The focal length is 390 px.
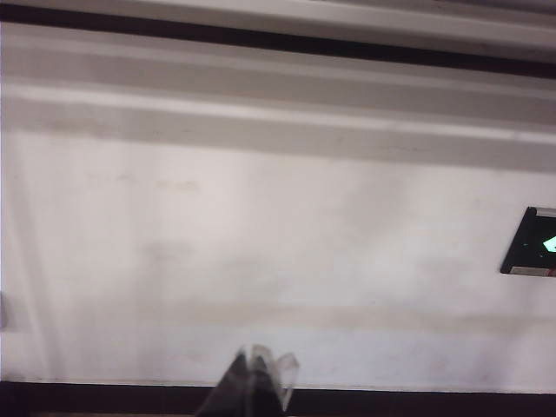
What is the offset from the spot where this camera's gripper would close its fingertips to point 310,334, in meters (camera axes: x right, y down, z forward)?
(0.043, 0.130, 0.437)

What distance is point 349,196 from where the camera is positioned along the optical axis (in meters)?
0.443

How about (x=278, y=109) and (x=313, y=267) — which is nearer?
(x=278, y=109)

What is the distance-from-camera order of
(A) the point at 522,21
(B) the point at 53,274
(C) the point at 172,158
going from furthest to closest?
(B) the point at 53,274 → (C) the point at 172,158 → (A) the point at 522,21

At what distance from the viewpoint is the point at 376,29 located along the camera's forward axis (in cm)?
32.7

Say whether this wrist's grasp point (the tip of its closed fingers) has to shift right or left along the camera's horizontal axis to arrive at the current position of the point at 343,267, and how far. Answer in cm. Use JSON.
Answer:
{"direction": "right", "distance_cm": 8.1}

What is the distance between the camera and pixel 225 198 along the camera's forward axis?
431 millimetres

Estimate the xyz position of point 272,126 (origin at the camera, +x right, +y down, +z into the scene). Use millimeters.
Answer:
(-13, -84, 396)

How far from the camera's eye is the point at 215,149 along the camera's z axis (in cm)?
40.4

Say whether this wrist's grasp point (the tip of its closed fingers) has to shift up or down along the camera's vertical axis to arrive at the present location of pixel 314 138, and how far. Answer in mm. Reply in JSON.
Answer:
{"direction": "up", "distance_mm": 111}

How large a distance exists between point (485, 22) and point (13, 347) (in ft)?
2.098

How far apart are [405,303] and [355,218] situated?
15.5cm

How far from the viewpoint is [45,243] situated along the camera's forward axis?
437mm

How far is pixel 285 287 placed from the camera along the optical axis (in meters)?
0.492

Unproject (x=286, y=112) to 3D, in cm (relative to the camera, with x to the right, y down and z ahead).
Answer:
(0.1, -9.6, 39.0)

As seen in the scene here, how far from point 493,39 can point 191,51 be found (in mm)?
258

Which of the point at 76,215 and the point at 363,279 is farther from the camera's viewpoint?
the point at 363,279

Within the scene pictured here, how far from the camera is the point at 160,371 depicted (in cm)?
54.1

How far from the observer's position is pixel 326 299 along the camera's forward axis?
0.508m

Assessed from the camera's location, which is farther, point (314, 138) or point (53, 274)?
point (53, 274)

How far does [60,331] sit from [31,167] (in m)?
0.222

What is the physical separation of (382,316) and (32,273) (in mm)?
434

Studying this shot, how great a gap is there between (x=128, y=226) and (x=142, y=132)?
0.114m

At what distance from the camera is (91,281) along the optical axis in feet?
1.519

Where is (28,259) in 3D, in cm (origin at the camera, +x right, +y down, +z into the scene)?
(-28.9, 5.6, 44.5)

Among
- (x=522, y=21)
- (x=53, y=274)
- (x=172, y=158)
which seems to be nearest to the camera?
(x=522, y=21)

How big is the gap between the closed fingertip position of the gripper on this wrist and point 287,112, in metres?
0.324
